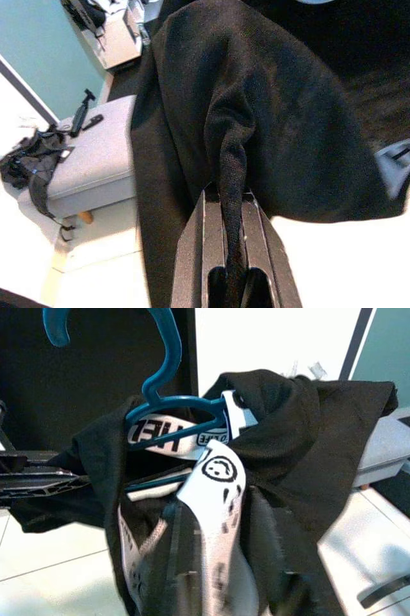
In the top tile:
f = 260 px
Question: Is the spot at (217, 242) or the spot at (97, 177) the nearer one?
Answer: The spot at (217, 242)

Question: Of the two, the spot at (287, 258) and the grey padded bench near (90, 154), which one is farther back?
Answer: The grey padded bench near (90, 154)

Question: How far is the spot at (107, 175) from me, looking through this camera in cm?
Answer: 92.8 cm

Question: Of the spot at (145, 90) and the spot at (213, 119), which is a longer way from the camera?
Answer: The spot at (145, 90)

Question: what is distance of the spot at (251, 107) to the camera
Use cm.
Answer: 9.8 cm

